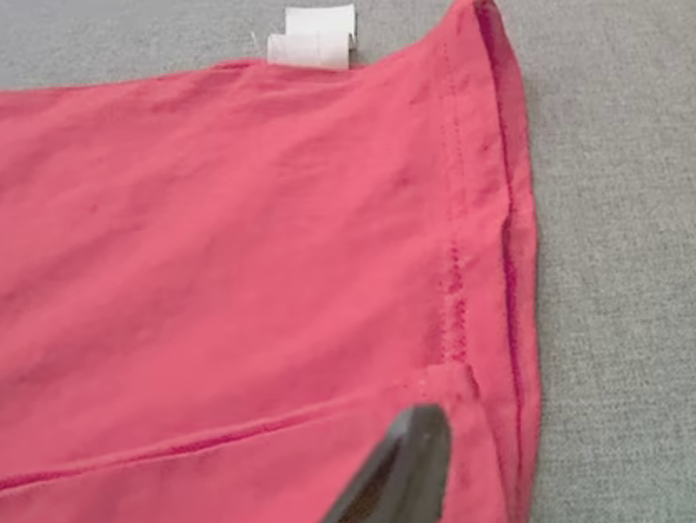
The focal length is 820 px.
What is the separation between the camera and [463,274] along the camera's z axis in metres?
0.201

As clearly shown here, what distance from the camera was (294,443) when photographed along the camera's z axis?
179 mm

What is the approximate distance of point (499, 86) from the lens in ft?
0.833

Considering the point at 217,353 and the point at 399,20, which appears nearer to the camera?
the point at 217,353

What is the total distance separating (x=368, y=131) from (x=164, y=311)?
0.257 ft

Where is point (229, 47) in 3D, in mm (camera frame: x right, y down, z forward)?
(-39, -74, 325)

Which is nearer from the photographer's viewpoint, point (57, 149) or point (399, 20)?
point (57, 149)

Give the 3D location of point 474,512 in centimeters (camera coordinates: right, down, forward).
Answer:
(2.3, 4.8, 15.5)

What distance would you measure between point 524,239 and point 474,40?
0.076 metres

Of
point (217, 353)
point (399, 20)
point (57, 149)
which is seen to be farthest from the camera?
point (399, 20)

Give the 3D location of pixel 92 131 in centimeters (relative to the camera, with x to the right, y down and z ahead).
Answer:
(-7.3, -3.8, 28.6)

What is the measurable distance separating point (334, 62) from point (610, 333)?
0.471ft

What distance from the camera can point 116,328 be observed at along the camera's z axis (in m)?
0.225

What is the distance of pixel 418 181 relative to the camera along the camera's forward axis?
9.23 inches

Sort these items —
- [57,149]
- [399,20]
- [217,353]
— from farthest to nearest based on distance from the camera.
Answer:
[399,20], [57,149], [217,353]

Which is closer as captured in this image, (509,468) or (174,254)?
(509,468)

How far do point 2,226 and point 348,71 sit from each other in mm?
108

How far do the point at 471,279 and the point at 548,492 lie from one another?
57 millimetres

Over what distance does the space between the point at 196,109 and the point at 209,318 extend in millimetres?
91

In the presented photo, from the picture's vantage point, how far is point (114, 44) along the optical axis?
349 mm

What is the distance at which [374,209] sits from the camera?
231 mm

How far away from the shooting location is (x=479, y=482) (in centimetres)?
16.0

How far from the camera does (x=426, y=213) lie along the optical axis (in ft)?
0.736
